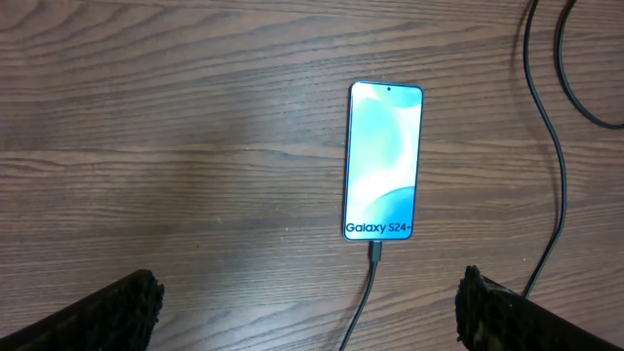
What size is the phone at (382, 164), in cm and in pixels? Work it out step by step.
True span ≈ 15.7 cm
Edges: (377, 240), (388, 83)
Apparent span = √((388 − 377)² + (240 − 83)²) = 157 px
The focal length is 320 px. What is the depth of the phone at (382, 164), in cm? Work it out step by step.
Distance from the camera = focal length × true span ÷ apparent span = 320 × 15.7 ÷ 157 = 32.0 cm
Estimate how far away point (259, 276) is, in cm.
31.7
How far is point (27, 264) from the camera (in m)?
0.28
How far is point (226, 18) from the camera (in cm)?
28.2
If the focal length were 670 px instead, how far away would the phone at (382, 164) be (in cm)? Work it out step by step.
Distance from the camera = focal length × true span ÷ apparent span = 670 × 15.7 ÷ 157 = 67.0 cm
